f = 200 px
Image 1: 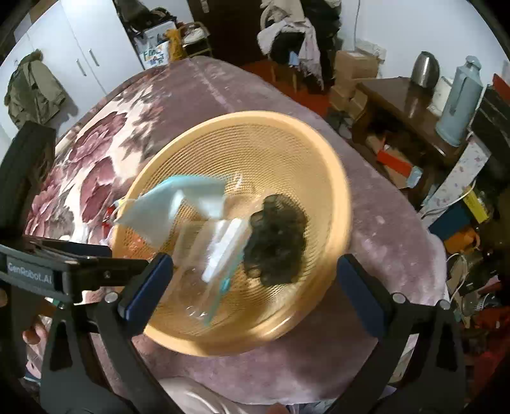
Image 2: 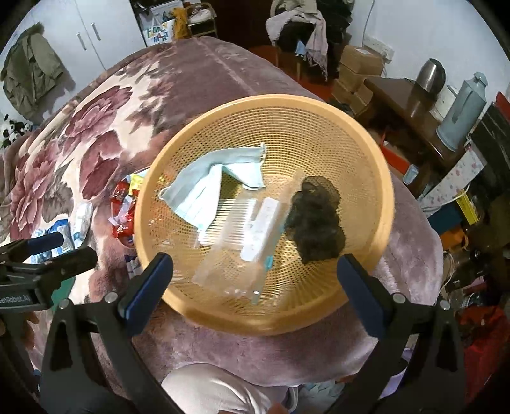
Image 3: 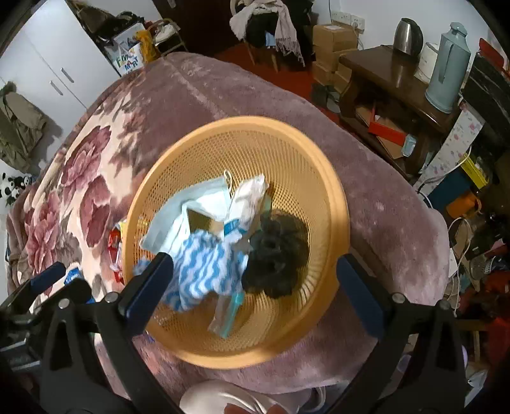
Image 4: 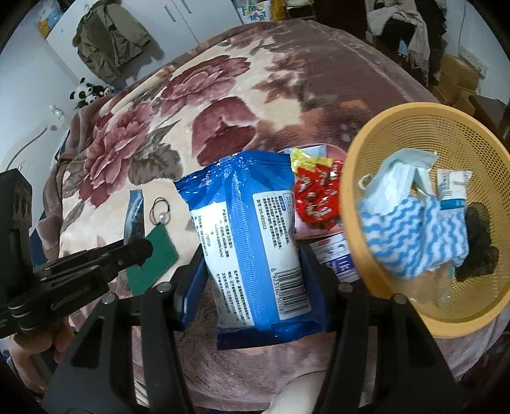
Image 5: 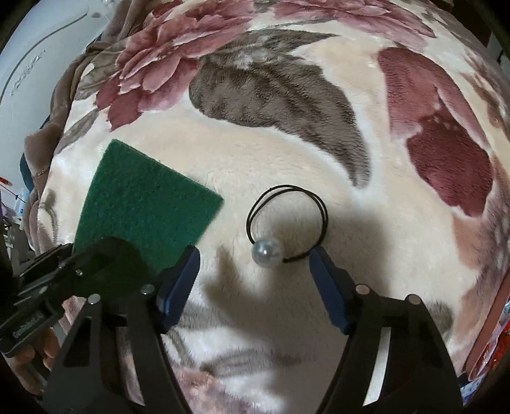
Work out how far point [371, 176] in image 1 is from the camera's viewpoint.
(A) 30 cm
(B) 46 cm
(A) 30 cm
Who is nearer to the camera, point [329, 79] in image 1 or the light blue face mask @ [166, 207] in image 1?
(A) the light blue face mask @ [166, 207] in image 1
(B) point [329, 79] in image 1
(A) the light blue face mask @ [166, 207] in image 1
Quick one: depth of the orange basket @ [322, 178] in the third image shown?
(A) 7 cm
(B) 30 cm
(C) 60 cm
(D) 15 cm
(D) 15 cm
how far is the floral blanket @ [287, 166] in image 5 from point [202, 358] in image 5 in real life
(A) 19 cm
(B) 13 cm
(A) 19 cm
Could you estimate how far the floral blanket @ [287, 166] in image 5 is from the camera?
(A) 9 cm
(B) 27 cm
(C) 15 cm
(C) 15 cm
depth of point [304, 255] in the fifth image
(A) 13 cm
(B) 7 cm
(A) 13 cm
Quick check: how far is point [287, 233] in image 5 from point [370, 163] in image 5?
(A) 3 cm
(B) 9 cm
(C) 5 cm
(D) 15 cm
(B) 9 cm
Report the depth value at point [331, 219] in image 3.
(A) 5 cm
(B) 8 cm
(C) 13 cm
(C) 13 cm
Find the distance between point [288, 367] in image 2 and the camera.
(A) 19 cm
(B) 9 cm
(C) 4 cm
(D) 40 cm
(A) 19 cm
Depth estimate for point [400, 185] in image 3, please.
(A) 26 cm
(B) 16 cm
(A) 26 cm
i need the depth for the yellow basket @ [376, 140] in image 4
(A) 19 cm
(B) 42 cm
(A) 19 cm
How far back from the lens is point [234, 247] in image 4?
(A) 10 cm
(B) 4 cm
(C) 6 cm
(A) 10 cm
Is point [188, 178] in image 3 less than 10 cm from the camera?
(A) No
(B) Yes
(A) No
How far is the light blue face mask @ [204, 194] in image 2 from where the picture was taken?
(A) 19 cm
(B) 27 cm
(B) 27 cm
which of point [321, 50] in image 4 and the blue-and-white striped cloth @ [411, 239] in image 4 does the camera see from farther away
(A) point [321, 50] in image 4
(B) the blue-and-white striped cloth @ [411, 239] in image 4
(A) point [321, 50] in image 4
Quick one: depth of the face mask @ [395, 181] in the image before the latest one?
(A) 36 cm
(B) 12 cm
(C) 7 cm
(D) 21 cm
(D) 21 cm
